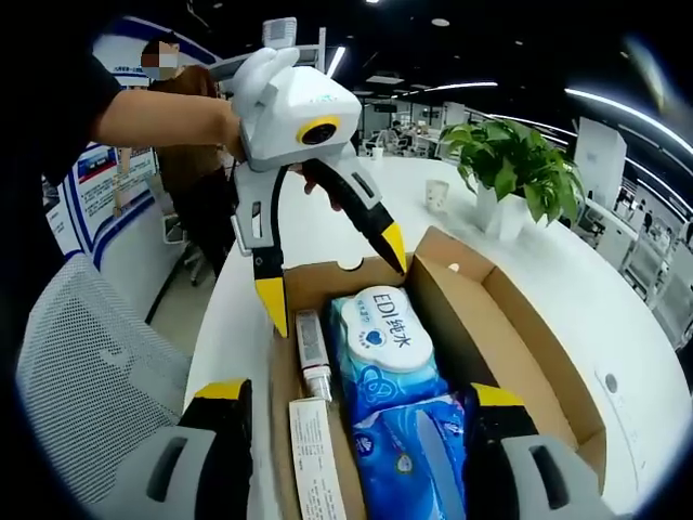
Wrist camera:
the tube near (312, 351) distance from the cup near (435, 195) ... 54.7 centimetres
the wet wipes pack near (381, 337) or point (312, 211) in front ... the wet wipes pack near (381, 337)
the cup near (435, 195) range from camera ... 58.8 centimetres
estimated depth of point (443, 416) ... 14.8 centimetres
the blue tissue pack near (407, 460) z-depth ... 12.3 centimetres
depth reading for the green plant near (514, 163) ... 35.1 centimetres
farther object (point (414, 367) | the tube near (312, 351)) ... the tube near (312, 351)
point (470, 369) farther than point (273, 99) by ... 6.9 centimetres
